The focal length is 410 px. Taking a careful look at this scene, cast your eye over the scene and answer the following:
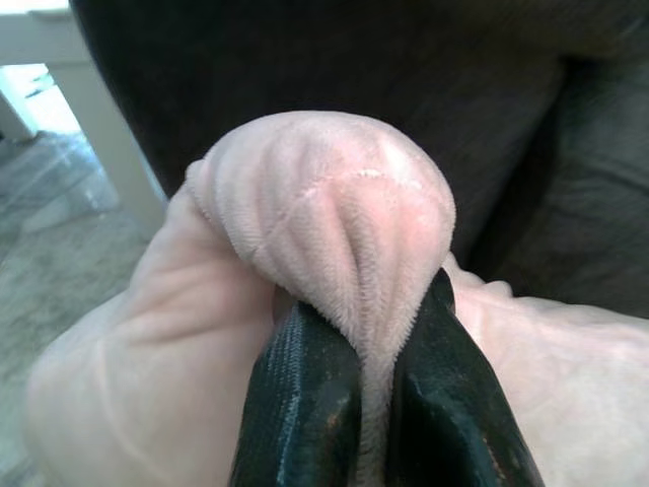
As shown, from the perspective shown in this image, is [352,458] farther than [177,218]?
No

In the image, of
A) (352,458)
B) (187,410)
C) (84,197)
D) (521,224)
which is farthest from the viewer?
(84,197)

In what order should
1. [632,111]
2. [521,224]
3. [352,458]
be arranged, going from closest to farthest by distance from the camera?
[352,458]
[632,111]
[521,224]

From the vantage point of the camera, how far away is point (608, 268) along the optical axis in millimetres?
234

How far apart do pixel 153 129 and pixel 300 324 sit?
7.06 inches

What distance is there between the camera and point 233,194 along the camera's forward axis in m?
0.081

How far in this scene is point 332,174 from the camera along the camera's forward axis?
0.067m

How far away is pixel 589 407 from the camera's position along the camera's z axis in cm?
12.1

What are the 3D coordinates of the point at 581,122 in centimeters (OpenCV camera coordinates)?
(12.1, -5.6, 19.4)

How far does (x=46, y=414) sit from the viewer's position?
0.120m

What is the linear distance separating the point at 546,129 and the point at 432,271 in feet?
0.570

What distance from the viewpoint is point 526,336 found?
0.128 m

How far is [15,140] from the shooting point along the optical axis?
0.791 meters

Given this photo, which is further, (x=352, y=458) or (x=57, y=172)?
(x=57, y=172)

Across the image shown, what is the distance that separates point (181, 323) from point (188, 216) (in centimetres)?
3.1

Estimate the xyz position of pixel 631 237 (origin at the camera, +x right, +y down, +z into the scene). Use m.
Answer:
(0.161, -0.001, 0.216)

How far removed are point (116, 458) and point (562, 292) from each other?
0.832ft

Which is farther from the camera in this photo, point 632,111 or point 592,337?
point 632,111

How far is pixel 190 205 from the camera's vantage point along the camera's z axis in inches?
4.57

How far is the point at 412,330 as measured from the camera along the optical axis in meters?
0.063

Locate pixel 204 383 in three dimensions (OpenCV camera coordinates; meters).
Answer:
(-0.035, 0.041, 0.116)

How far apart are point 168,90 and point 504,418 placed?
183mm
